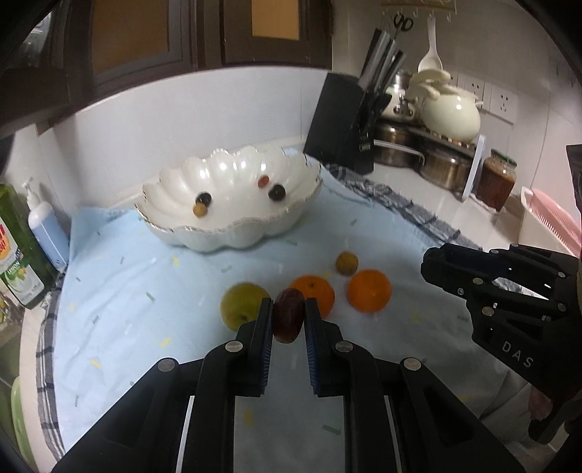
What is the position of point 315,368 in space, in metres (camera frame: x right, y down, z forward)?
(0.009, 0.041, 0.068)

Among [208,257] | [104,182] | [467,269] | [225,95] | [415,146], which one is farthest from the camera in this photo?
[415,146]

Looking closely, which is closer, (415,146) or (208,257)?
(208,257)

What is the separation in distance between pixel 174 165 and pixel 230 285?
29.8 cm

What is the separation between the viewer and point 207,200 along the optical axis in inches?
13.56

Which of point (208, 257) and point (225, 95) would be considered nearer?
point (208, 257)

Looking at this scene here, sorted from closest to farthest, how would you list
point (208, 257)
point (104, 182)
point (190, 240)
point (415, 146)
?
point (190, 240) < point (208, 257) < point (104, 182) < point (415, 146)

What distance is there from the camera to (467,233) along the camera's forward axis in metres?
0.310

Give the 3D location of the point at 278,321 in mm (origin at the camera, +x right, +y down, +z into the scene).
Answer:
(-5, 37, 108)

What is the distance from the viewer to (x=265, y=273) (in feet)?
0.828

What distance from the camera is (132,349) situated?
171mm

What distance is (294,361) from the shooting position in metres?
0.175

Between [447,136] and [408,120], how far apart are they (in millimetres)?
118

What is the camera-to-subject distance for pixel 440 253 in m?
0.137

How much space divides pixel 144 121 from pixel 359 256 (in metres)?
0.421

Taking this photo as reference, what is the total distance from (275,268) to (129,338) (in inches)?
7.41

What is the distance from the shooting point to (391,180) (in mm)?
460

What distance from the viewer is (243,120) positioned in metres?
0.421

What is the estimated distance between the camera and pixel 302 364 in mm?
173

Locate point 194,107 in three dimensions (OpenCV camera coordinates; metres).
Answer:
(-0.179, -0.267, 0.339)

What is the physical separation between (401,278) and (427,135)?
1.242 ft

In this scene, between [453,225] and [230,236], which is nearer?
[230,236]

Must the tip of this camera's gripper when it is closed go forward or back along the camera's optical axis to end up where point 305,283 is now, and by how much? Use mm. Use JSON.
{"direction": "forward", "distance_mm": 69}

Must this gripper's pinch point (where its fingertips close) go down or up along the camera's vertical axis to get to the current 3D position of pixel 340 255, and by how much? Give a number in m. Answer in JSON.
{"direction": "up", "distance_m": 0.026}

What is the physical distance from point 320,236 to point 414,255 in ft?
0.427

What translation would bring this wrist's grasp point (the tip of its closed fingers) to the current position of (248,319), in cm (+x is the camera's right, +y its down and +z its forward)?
(-3.2, 2.5, 4.7)

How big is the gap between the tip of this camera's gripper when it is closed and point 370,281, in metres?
0.107
